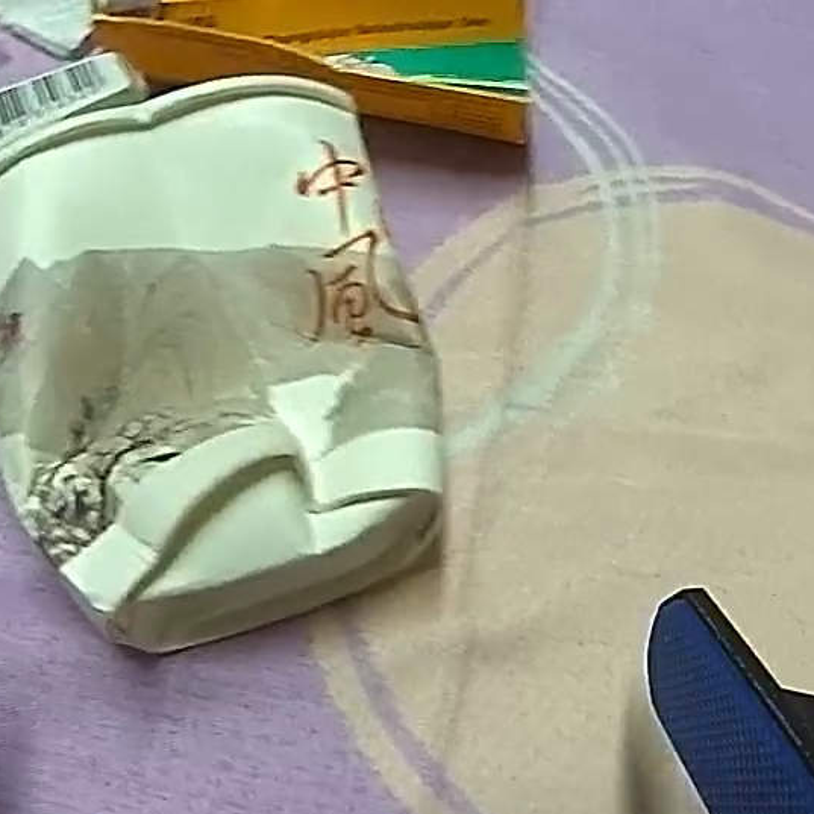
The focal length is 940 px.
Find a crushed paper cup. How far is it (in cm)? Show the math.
Position in the image: (214, 356)
Endpoints: (107, 98), (282, 620)
Size in pixels = √((282 - 107)² + (620 - 98)²) = 551 px
Physical size ≈ 9.5 cm
Distance from the camera = focal length × physical size / size in pixels = 940 × 9.5 / 551 = 16.2 cm
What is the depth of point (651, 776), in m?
0.13
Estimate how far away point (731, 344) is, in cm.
17.5
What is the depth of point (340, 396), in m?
0.15
